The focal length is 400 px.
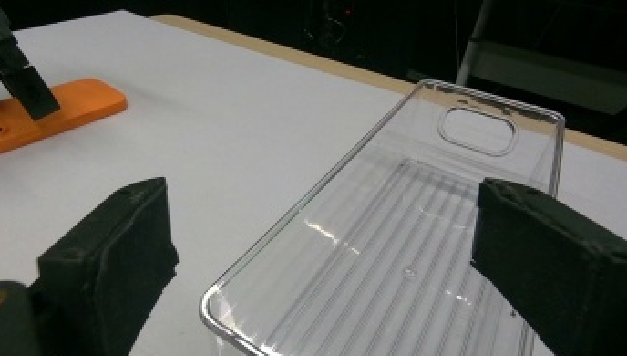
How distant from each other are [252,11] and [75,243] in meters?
1.724

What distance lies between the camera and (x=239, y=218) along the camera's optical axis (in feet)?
0.896

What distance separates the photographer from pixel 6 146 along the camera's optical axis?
0.996 ft

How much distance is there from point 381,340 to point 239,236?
4.27 inches

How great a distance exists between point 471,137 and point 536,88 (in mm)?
1464

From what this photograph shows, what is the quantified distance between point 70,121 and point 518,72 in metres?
1.621

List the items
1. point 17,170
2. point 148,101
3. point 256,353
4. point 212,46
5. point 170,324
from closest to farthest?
point 256,353
point 170,324
point 17,170
point 148,101
point 212,46

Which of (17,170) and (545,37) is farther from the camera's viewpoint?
(545,37)

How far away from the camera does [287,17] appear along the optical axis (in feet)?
5.347

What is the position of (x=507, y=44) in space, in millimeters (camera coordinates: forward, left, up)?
(1711, -816, 562)

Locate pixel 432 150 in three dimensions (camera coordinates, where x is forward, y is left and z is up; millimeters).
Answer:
(344, -101, 23)

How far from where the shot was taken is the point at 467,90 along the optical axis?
1.014 feet

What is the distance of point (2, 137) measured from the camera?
0.301 meters

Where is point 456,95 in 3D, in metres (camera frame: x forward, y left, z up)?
(0.312, -0.110, 0.063)

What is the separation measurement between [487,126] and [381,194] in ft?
0.339

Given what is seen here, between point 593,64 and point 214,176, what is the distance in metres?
1.634

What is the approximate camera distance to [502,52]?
1.561 metres

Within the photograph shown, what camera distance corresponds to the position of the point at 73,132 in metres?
0.338

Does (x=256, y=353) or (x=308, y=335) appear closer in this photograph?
(x=256, y=353)

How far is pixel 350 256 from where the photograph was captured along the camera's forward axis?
25.4cm

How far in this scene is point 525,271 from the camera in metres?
0.085

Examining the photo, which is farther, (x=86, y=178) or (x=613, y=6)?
(x=613, y=6)

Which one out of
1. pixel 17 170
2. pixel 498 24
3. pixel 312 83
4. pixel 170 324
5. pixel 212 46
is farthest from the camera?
pixel 498 24
